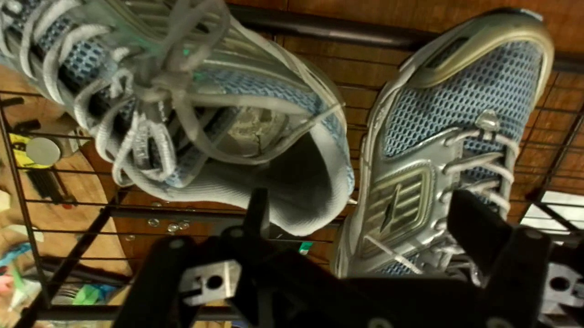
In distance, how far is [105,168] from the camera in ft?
1.930

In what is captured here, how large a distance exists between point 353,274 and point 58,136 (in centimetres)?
45.6

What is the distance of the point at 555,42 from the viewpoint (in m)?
0.570

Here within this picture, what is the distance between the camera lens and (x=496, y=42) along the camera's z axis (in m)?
0.199

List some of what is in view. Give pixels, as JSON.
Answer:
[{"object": "shoe", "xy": [182, 114]}]

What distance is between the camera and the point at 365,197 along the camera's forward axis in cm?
26.8

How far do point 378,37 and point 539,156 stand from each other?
0.604 meters

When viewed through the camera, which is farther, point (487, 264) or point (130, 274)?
point (130, 274)

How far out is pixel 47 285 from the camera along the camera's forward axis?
0.336 metres

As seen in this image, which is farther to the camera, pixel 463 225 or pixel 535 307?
pixel 463 225

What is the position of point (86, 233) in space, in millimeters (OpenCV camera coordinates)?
(-262, 85, 422)

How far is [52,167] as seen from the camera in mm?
573

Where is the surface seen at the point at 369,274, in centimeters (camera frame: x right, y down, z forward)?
(5.5, 8.1, 24.8)

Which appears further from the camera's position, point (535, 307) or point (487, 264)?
point (487, 264)

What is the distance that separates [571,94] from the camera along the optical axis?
0.611 meters

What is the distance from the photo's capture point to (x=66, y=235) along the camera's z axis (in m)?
0.637

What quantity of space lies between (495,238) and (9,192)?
728mm

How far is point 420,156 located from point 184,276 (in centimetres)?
17.4
